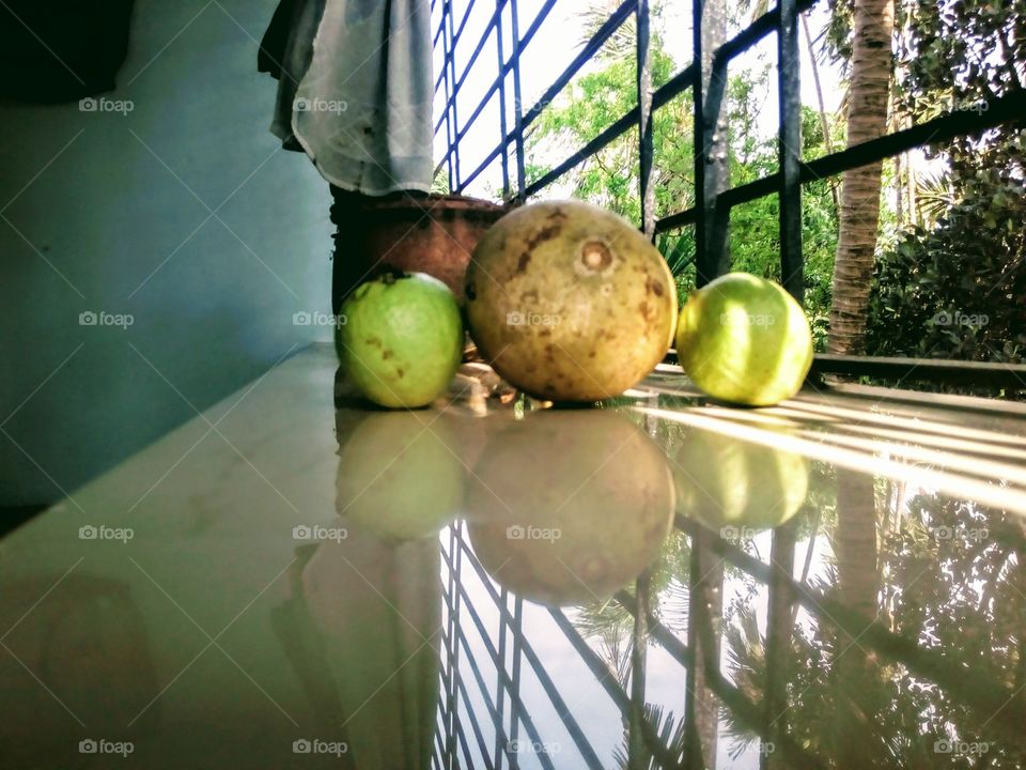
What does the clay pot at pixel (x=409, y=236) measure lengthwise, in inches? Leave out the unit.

7.9

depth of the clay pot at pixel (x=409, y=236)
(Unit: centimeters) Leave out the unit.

109.1

